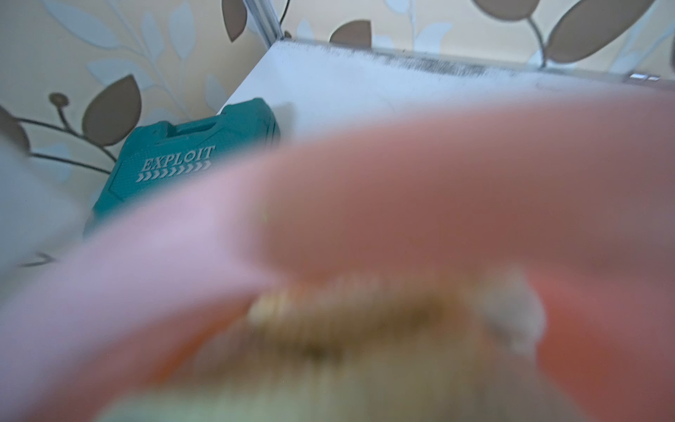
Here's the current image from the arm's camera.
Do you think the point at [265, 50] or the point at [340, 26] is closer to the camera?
the point at [340, 26]

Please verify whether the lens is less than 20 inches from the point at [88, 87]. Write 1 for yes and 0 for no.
1

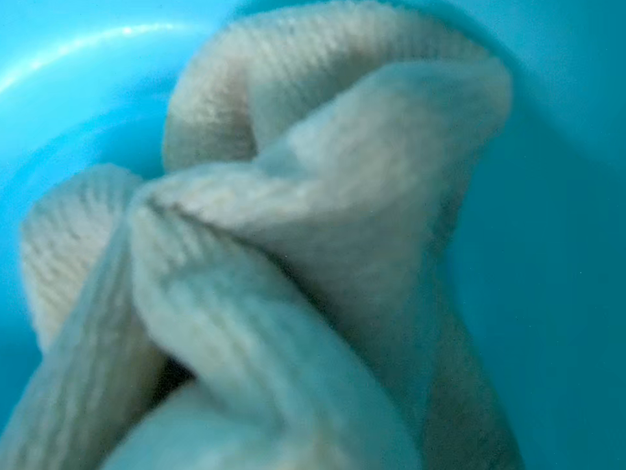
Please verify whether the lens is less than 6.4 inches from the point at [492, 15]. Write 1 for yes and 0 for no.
1

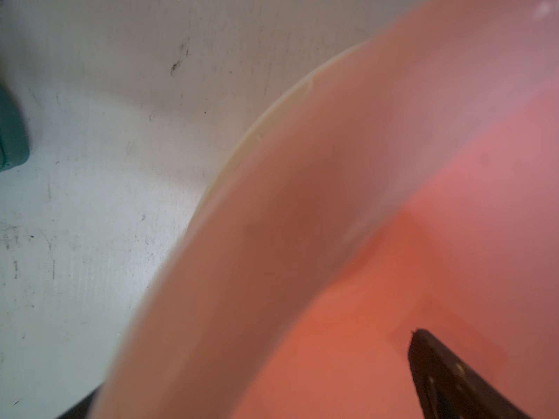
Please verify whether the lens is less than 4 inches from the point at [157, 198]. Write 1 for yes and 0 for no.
0

